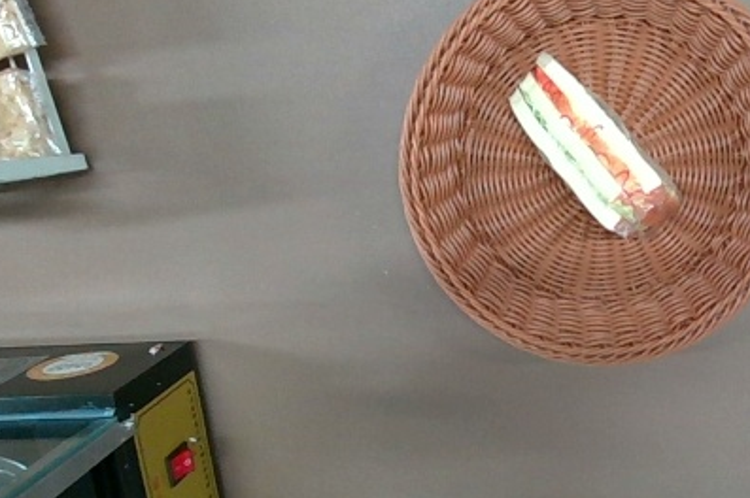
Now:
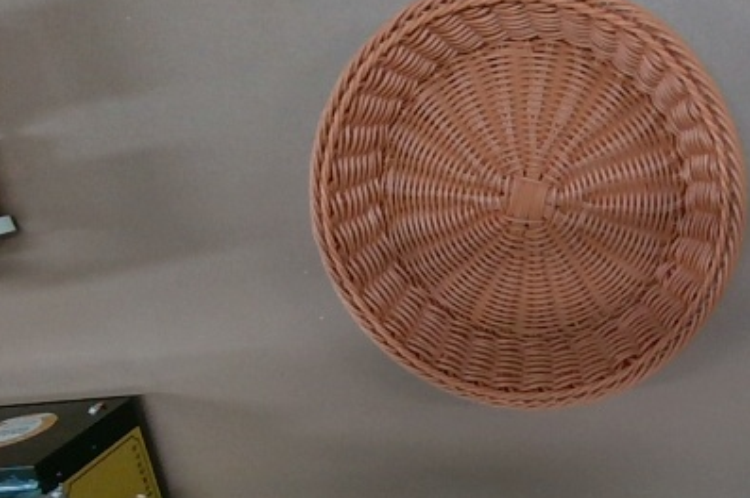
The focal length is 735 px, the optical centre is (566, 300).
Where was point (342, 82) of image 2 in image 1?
[445, 40]
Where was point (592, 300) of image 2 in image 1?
[650, 267]
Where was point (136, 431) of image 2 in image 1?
[191, 375]
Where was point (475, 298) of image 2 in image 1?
[539, 259]
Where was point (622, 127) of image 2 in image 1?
[693, 104]
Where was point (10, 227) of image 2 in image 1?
[83, 165]
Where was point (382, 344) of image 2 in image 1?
[455, 295]
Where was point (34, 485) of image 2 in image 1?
[111, 413]
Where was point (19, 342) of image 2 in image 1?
[76, 282]
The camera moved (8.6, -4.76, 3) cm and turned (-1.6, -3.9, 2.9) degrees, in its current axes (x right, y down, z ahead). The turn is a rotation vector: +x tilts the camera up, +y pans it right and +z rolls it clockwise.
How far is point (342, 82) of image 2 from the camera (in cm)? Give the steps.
In image 1: (445, 40)
Lens distortion: small
With the camera's turn undone = (445, 40) rotated by (1.6, 3.9, -2.9) degrees = (481, 24)
Shift in x = 481 − 342 = 139 px
Pixels from centre = 481 − 566 = -85 px
Depth = (focal length × move right − pixels from centre × move ahead) / shift = (735 × 8.6 − (-85) × 3) / 139 = (6321 − (-255)) / 139 = 6576 / 139 = 47.3 cm
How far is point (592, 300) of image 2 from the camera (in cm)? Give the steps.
In image 1: (650, 267)
Lens distortion: small
With the camera's turn undone = (650, 267) rotated by (1.6, 3.9, -2.9) degrees = (699, 240)
Shift in x = 699 − 592 = 107 px
Pixels from centre = 699 − 566 = 133 px
Depth = (focal length × move right − pixels from centre × move ahead) / shift = (735 × 8.6 − 133 × 3) / 107 = (6321 − 399) / 107 = 5922 / 107 = 55.3 cm
